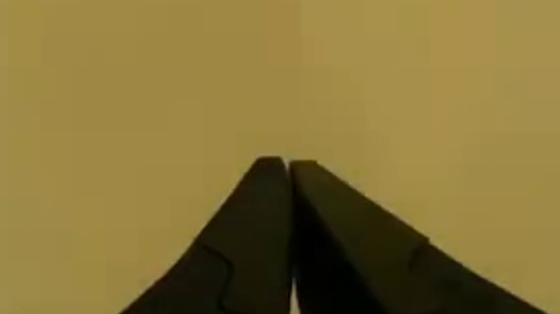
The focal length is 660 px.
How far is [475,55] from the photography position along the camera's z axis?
153mm

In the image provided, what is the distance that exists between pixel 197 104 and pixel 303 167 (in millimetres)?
58

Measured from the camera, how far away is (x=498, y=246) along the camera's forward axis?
0.16m

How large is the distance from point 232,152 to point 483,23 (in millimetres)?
65

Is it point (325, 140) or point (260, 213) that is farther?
point (325, 140)

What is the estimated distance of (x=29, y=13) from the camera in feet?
0.48

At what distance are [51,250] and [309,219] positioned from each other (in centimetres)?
9.2

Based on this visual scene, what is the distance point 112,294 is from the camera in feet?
0.52

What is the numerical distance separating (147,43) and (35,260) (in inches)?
2.28

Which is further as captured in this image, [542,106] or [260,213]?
[542,106]

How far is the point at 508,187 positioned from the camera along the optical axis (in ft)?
0.52

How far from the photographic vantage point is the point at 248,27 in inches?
5.91

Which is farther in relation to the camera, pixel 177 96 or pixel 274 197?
pixel 177 96

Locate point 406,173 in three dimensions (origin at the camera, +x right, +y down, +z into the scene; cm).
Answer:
(2.9, 0.3, 15.6)

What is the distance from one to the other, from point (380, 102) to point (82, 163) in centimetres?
7.1

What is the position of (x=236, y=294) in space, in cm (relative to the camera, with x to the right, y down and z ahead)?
(-0.4, 1.3, 6.3)

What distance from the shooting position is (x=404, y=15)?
0.15 m

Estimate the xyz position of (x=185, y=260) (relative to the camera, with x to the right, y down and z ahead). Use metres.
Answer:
(-0.010, 0.011, 0.070)

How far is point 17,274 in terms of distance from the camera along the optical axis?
0.16m

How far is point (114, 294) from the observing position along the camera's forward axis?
158 millimetres

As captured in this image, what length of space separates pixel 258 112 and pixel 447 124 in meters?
0.04
